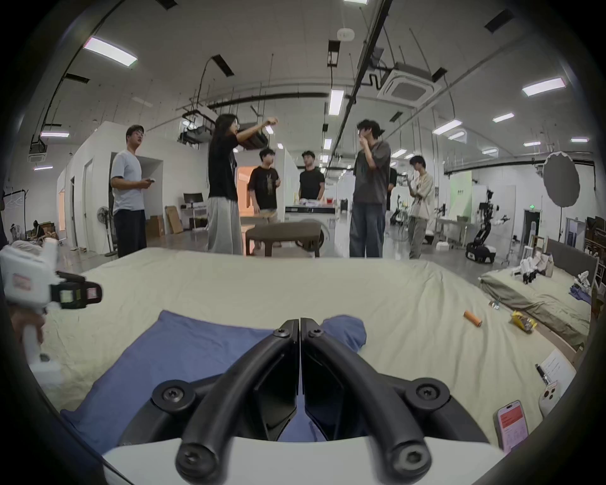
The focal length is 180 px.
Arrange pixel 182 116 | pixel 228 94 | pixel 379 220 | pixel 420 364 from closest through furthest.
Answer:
pixel 420 364, pixel 379 220, pixel 182 116, pixel 228 94

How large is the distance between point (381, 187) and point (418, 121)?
6.685m

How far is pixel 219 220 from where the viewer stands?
136.8cm

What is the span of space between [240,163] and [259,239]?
6697mm

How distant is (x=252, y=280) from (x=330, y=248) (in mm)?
1518

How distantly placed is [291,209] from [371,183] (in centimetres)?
93.6

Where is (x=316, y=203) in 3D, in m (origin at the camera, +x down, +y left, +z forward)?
(-0.468, -0.157, 2.102)

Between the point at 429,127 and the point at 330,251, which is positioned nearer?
the point at 330,251

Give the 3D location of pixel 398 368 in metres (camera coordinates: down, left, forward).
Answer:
(0.249, -0.189, 0.267)

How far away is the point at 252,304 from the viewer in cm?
50.8

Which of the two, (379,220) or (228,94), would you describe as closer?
(379,220)

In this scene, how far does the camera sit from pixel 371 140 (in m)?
1.602

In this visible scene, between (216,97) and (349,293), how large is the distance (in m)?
7.764

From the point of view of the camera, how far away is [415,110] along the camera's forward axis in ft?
16.728

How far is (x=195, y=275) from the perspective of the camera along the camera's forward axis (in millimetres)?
681

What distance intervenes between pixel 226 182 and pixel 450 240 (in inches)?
252.52

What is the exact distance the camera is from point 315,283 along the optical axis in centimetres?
66.6

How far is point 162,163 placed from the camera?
4002 mm

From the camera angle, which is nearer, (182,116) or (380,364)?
(380,364)

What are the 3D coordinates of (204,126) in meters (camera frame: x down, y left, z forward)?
(-3.886, 3.267, 4.554)

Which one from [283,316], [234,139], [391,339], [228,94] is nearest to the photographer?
[391,339]

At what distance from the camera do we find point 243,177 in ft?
22.236

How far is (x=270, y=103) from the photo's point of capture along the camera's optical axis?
588.8 cm
